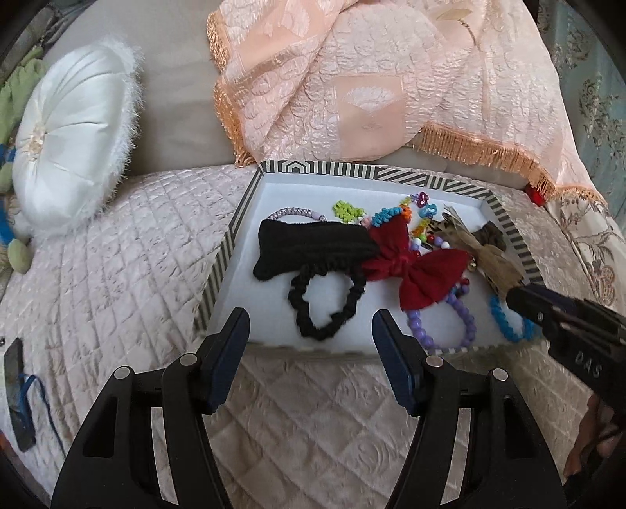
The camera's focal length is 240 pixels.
1. How far is it from the spot at pixel <500, 354> over to the spot at pixel <454, 376> in inches? Roughly is fine. Reply in plain English.
distance from the spot at pixel <500, 354> to the spot at pixel <454, 376> is roughly 7 inches
2. How far is it from the spot at pixel <239, 432> over to the spot at pixel <165, 163> in inches? Roughly is fine. Reply in plain English.
distance from the spot at pixel <239, 432> to the spot at pixel <165, 163> is roughly 19 inches
3. How far is it from the spot at pixel <357, 239> over to the spot at pixel <160, 88> in inches? Roughly is fine. Reply in plain English.
distance from the spot at pixel <357, 239> to the spot at pixel <160, 88> is roughly 17 inches
4. Would the spot at pixel <500, 354> be farther from the viewpoint than the spot at pixel <239, 432>? True or false?
True.
5. does the spot at pixel <165, 163> sit further than 30 inches away from the lens
True or false?
False.
6. Which one's further back, the spot at pixel <454, 376> or the spot at pixel <252, 90>? Reply in plain English.
Of the two, the spot at pixel <454, 376> and the spot at pixel <252, 90>, the farther is the spot at pixel <252, 90>.
7. Compute the depth of the spot at pixel <357, 239> in camera coordinates. (in inches) Roughly is fine. Reply in plain English.
Relative to the camera, the spot at pixel <357, 239> sits at a depth of 8 inches.
